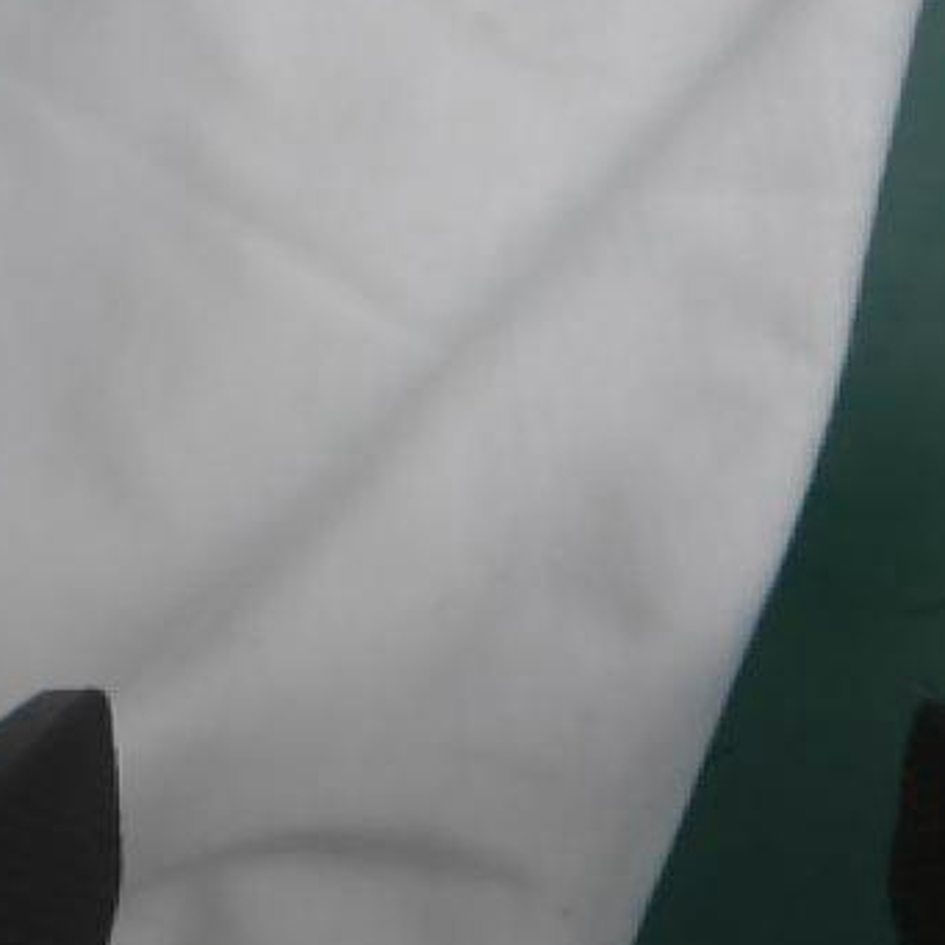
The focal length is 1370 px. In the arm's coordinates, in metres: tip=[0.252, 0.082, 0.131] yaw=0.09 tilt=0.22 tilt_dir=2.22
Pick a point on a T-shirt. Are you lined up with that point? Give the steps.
T-shirt: at (220, 253)
Going straight down, the gripper lands at: (549, 627)
Offset right in the image ≈ -0.040 m
Offset up in the image ≈ 0.045 m
Image right, in the arm's axes = (cos(yaw), sin(yaw)) = (cos(0.09), sin(0.09)) = (0.996, 0.090)
Image up, in the arm's axes = (-sin(yaw), cos(yaw)) = (-0.090, 0.996)
Move = offset right × image right + offset up × image up = -0.040 × (0.996, 0.090) + 0.045 × (-0.090, 0.996) = (-0.044, 0.041) m
Target = tip + move = (0.252, 0.082) + (-0.044, 0.041) = (0.208, 0.123) m
Distance to move = √((-0.044)² + 0.041²) = 0.060 m
Lined up (within 0.02 m)? 0.060 ≥ 0.02, so no
